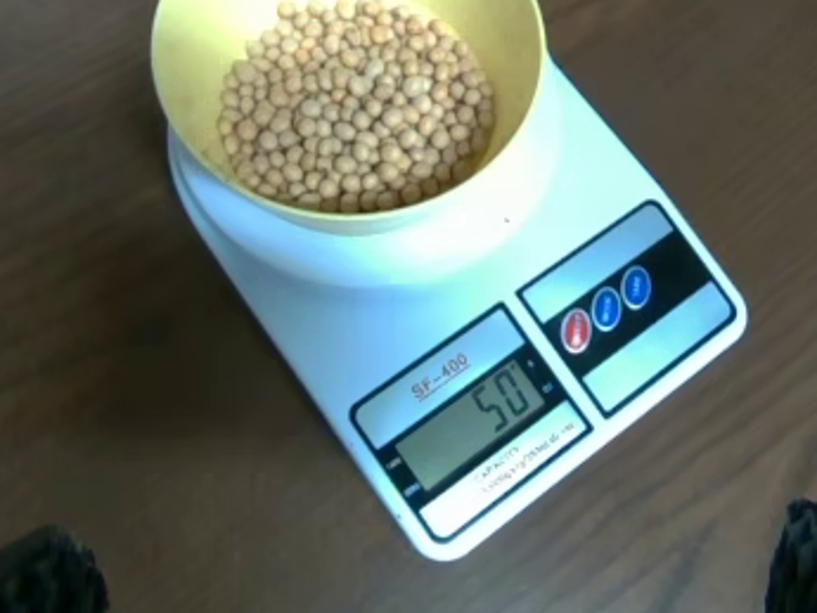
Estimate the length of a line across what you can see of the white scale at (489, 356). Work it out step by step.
Actual size: about 15.1 cm
Edges: (291, 365), (607, 128)
Size in the image = sqrt((607 - 291)^2 + (365 - 128)^2) = 395 px
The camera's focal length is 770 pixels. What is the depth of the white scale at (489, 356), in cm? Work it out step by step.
Distance from the camera = focal length * actual size / size in the image = 770 * 15.1 / 395 = 29.4 cm
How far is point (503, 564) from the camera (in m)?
0.266
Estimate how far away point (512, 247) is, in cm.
28.1
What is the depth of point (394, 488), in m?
0.255
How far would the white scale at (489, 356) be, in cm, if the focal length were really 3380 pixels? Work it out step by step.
Distance from the camera = focal length * actual size / size in the image = 3380 * 15.1 / 395 = 129.2 cm
